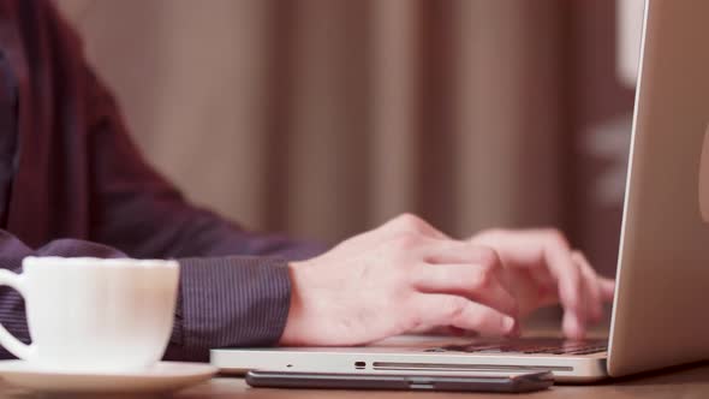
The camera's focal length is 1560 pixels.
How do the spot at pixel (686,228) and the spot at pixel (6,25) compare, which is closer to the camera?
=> spot at pixel (686,228)
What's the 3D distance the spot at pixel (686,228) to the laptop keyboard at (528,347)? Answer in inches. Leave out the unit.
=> 6
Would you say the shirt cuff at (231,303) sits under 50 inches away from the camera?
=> yep
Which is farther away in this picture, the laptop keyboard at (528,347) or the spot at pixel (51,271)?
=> laptop keyboard at (528,347)
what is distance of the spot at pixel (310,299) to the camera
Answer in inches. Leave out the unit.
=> 38
